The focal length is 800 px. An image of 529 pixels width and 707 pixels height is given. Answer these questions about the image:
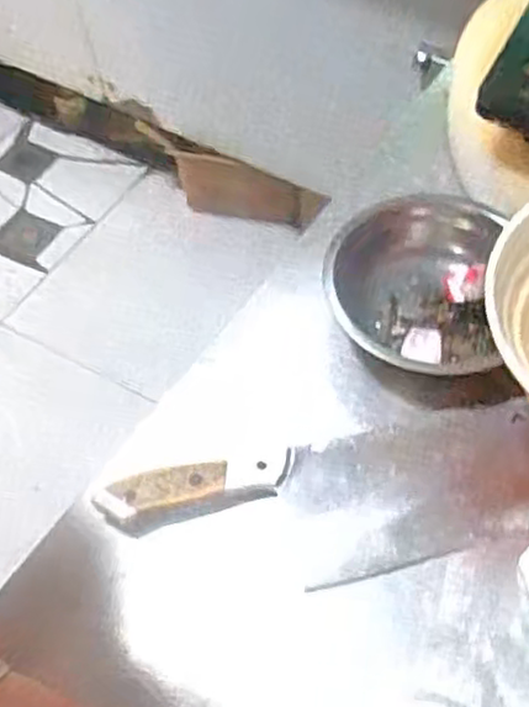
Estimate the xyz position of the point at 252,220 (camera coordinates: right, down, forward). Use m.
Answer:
(-0.021, -0.279, 1.750)

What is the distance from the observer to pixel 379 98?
129.9cm

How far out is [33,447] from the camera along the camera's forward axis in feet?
5.205

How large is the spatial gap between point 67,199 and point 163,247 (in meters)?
0.270

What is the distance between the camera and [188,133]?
1618mm

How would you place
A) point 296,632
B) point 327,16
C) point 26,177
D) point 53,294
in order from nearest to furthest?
point 296,632 → point 327,16 → point 53,294 → point 26,177

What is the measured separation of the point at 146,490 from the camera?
519 millimetres

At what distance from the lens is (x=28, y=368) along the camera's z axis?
5.456 ft

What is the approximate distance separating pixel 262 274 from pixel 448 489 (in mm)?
1205

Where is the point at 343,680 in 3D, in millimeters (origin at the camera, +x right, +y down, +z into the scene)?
(47, 195, 464)

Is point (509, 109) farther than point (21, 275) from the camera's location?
No

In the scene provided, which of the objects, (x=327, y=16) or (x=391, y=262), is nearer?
(x=391, y=262)

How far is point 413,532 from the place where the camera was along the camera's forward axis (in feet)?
1.665

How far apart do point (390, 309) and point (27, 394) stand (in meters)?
1.163

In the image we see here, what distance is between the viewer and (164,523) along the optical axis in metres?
0.518

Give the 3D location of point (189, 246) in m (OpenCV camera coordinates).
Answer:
(-0.154, -0.223, 1.758)

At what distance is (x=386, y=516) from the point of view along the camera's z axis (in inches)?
20.21

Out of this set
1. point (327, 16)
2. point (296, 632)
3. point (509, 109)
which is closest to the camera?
point (296, 632)

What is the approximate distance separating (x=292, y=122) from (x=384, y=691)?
1.164 m

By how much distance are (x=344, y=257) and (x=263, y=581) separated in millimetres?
269

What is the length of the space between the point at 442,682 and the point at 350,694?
0.179ft

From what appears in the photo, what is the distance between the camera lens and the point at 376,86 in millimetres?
1283
